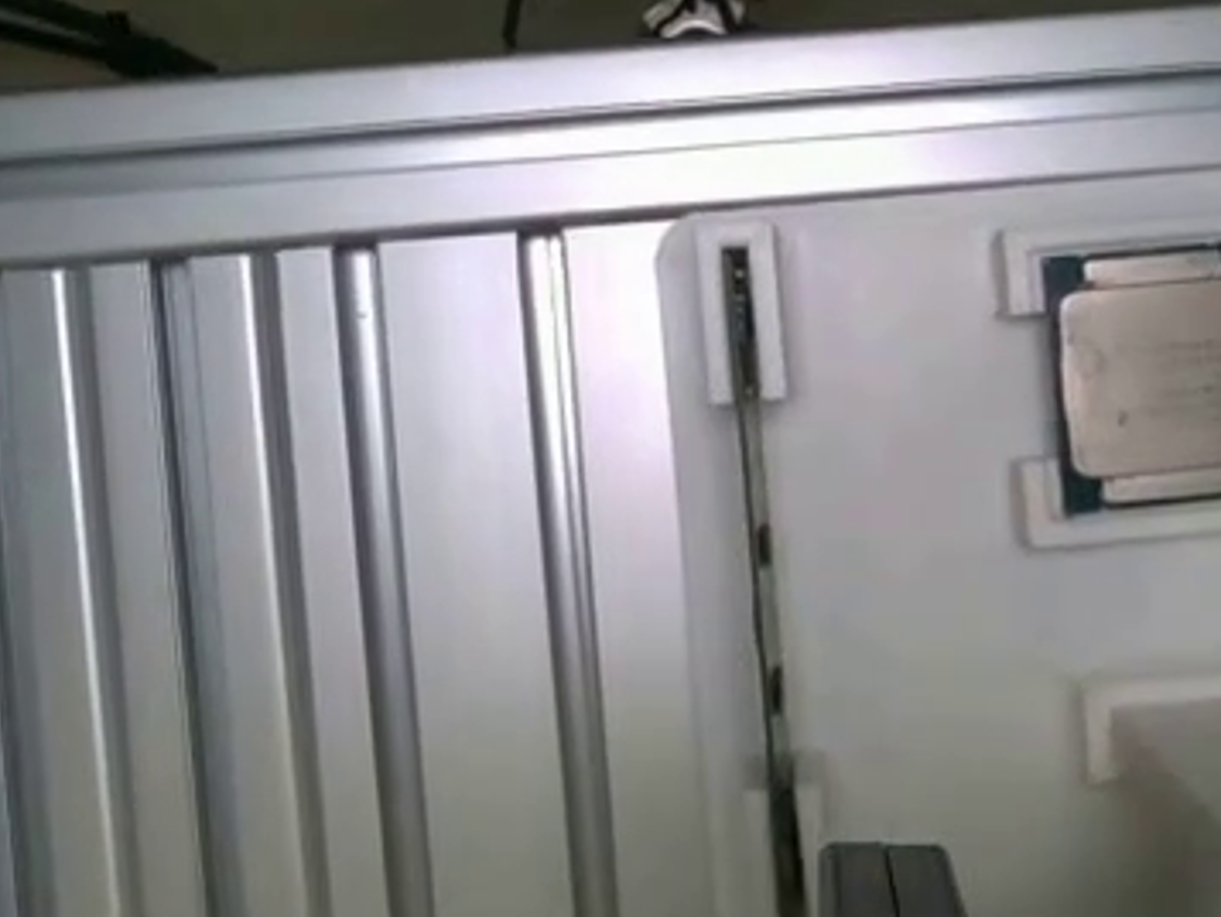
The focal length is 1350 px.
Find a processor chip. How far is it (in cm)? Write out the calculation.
Pixel: (1167, 381)
Opposite edges: (1152, 256), (1174, 501)
Apparent size = √((1174 - 1152)² + (501 - 256)²) = 246 px
True size ≈ 5.0 cm
Depth = focal length · true size / apparent size = 1350 · 5.0 / 246 = 27.4 cm
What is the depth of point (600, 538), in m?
0.287
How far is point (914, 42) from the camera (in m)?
0.289
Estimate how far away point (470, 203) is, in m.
0.287
